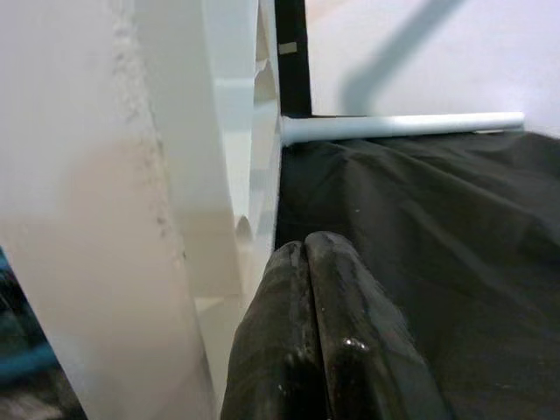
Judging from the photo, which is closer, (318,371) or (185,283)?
(318,371)

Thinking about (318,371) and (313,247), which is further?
(313,247)

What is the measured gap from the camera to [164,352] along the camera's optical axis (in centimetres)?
10.2

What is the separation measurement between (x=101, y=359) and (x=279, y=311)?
0.07 meters

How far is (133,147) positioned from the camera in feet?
0.27

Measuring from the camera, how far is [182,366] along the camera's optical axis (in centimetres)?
10.4

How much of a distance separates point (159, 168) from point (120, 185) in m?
0.01

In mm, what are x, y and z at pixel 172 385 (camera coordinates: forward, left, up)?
(107, 32, -54)

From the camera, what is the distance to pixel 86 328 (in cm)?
10.0

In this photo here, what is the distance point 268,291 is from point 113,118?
0.168 feet

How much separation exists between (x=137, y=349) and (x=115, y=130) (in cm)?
6.2

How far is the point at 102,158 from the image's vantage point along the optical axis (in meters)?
0.08

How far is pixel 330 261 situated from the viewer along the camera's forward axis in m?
0.07

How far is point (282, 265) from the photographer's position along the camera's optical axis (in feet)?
0.26

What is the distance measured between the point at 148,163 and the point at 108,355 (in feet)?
0.20

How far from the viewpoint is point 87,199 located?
8.5 cm

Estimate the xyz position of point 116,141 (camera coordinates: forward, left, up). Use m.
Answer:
(0.081, 0.037, 0.015)

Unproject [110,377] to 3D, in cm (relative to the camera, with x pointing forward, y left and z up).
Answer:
(10.7, 5.1, -5.2)

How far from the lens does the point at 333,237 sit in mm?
86

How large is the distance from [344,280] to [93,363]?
84 mm
